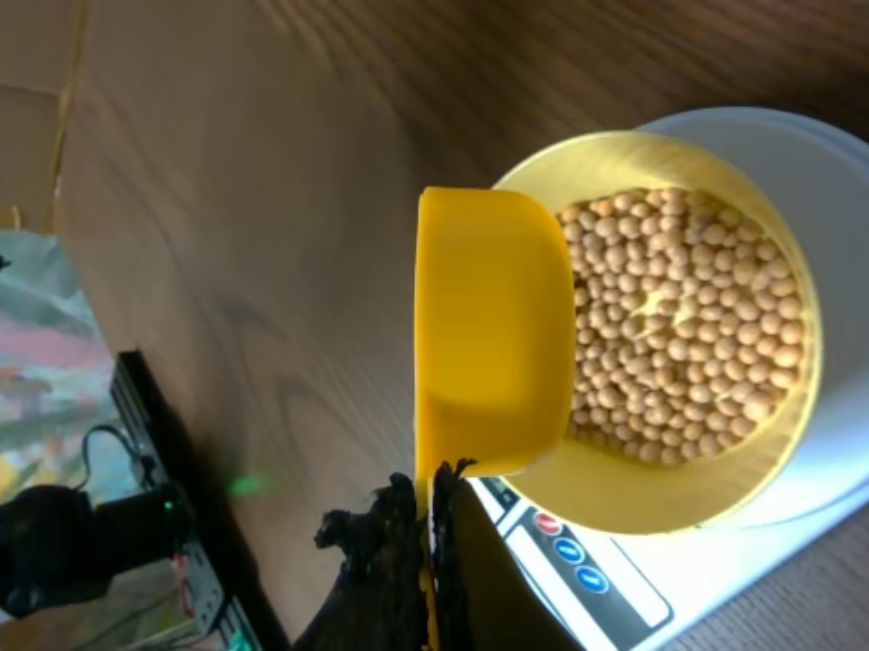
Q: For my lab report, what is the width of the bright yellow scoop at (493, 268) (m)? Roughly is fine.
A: 0.03
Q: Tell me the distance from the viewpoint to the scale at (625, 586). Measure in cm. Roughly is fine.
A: 24
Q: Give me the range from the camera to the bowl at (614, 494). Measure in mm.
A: 191
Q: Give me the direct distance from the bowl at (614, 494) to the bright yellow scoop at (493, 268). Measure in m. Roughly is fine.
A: 0.11
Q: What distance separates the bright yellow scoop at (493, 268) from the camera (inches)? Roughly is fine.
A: 4
